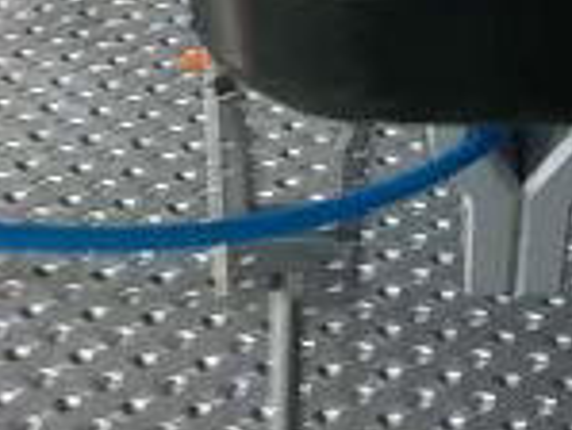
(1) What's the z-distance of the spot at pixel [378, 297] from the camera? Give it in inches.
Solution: 16.4
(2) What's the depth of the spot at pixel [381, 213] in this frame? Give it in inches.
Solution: 17.9
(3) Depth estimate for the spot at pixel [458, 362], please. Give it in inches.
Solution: 15.4
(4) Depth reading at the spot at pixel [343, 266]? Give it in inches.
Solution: 10.1
